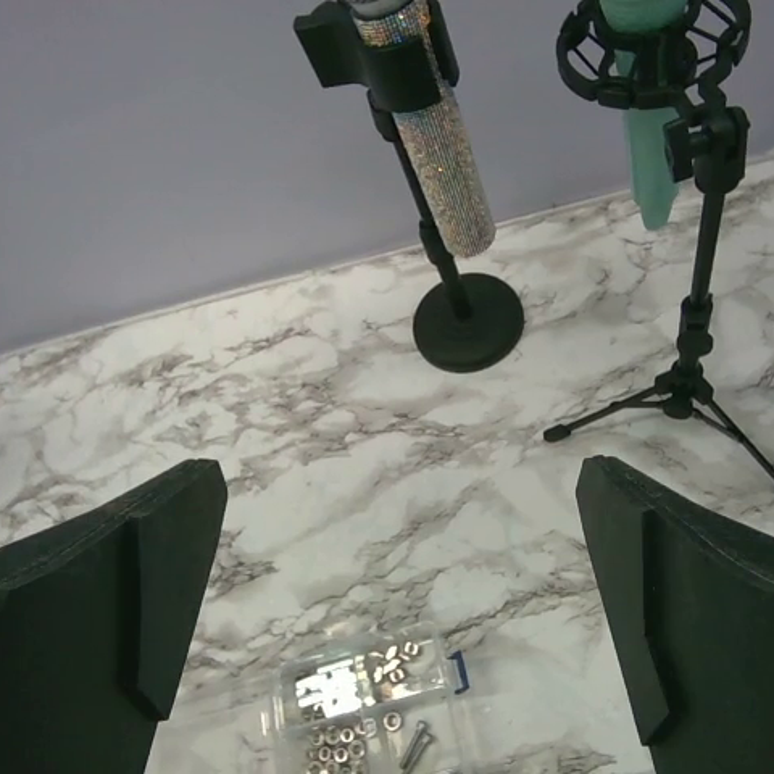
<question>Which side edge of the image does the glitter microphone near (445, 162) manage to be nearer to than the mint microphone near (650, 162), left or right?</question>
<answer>left</answer>
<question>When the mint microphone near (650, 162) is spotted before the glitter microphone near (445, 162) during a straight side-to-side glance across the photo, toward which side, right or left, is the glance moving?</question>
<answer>left</answer>
